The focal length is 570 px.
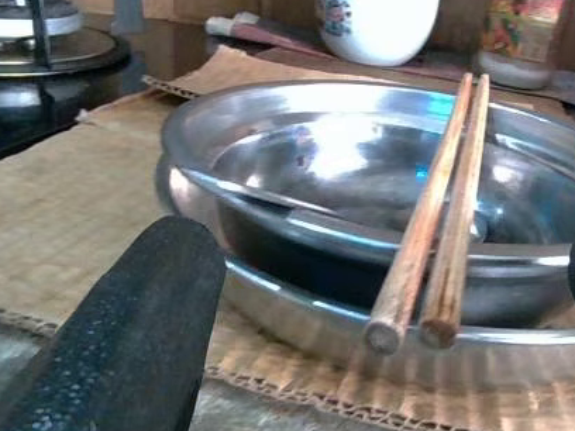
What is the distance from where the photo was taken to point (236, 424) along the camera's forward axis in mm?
146

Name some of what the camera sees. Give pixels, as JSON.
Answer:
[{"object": "chopsticks", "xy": [424, 219]}]

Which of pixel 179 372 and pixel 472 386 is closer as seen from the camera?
pixel 179 372

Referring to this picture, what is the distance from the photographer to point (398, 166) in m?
0.236

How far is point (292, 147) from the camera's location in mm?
228

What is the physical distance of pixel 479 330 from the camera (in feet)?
0.413

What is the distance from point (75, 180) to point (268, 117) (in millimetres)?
88

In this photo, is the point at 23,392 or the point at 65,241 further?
the point at 65,241

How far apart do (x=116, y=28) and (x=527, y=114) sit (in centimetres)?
38.6

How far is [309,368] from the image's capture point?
0.154 meters

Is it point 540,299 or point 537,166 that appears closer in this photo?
point 540,299

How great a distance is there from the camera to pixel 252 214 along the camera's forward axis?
13.1 centimetres

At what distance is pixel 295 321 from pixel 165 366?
0.234ft

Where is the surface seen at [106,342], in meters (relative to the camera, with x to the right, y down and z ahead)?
(-0.019, 0.014, 0.065)

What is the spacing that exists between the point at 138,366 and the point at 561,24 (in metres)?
0.510

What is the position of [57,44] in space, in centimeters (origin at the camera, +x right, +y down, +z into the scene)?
(-16.5, -12.4, 42.8)

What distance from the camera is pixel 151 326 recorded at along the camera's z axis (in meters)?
0.071

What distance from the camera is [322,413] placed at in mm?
149
